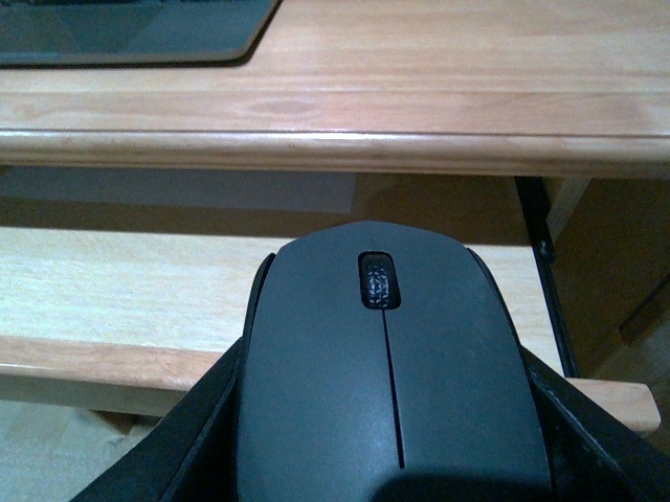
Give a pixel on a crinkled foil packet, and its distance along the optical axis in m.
I don't see any crinkled foil packet in this image.
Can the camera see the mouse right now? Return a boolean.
true
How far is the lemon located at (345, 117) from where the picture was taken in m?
I can't answer that: there isn't a lemon in the photo.
